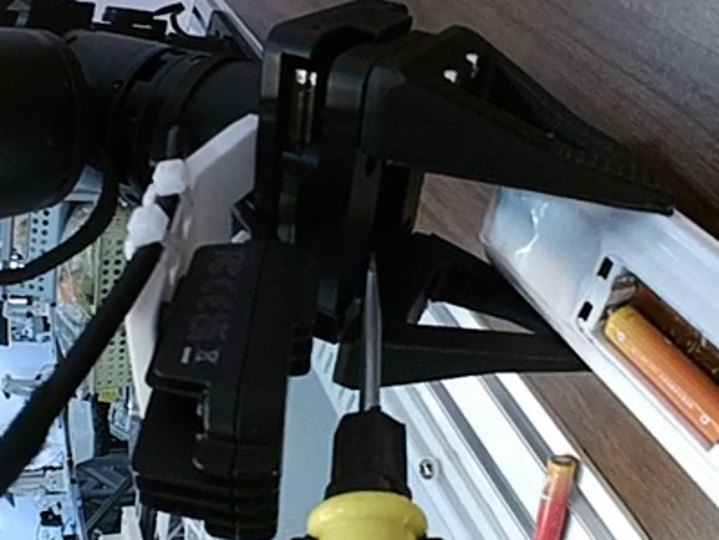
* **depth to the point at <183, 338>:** 3.8 inches
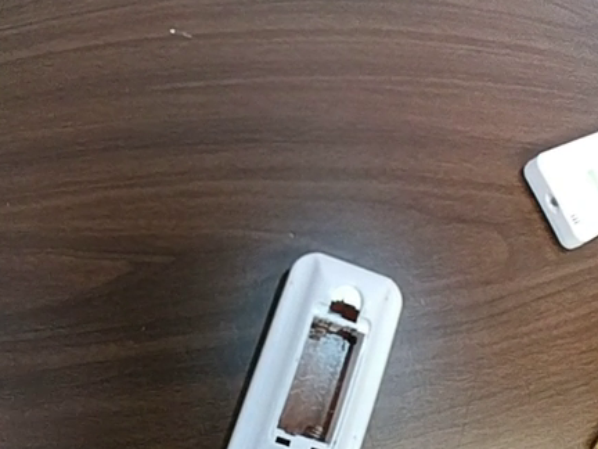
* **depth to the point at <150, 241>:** 7.8 inches
